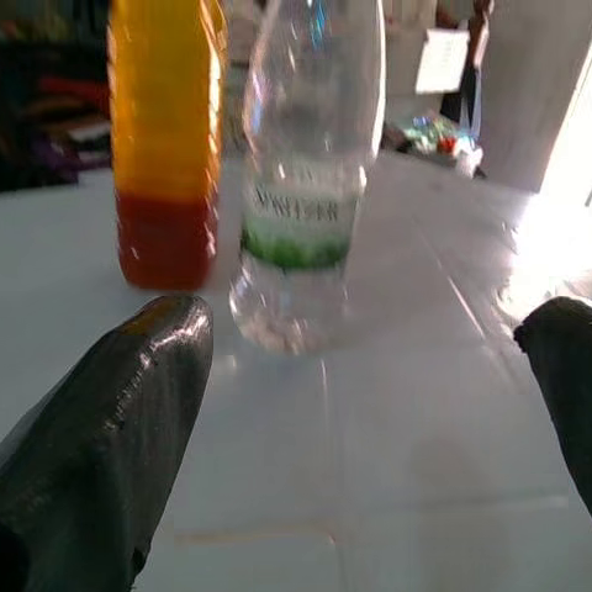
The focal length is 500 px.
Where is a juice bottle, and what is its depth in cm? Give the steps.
Position in the image: (165, 49)
Endpoints: (112, 144), (220, 144)
Apparent size = 220 − 112 = 108 px
Real size ≈ 5.8 cm
Depth = focal length × real size ÷ apparent size = 500 × 5.8 ÷ 108 = 26.9 cm
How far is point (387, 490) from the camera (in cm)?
19.9
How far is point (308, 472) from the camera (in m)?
0.20
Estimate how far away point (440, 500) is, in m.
0.20
